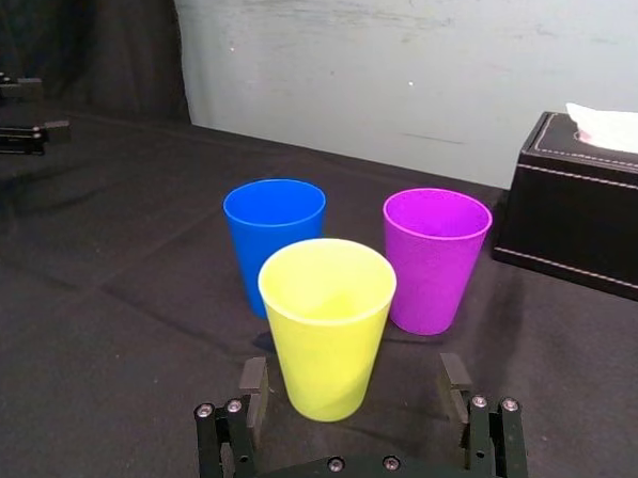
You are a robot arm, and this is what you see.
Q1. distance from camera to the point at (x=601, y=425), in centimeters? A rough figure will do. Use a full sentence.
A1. Looking through the camera, the point at (x=601, y=425) is about 22 cm away.

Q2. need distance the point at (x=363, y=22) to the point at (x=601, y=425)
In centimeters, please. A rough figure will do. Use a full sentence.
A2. The real-world distance between the point at (x=363, y=22) and the point at (x=601, y=425) is approximately 68 cm.

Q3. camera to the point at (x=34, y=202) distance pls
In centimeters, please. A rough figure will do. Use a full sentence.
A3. Seen from the camera, the point at (x=34, y=202) lies at a depth of 44 cm.

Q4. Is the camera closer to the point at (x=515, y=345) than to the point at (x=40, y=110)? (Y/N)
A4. Y.

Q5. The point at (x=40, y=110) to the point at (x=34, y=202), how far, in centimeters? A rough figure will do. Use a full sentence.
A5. The point at (x=40, y=110) and the point at (x=34, y=202) sit about 40 cm from each other.

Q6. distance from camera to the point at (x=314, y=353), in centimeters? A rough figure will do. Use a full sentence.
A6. The camera's distance to the point at (x=314, y=353) comes out to 18 cm.

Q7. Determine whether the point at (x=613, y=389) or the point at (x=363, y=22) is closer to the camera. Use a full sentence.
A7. Out of the point at (x=613, y=389) and the point at (x=363, y=22), closest to the camera is the point at (x=613, y=389).

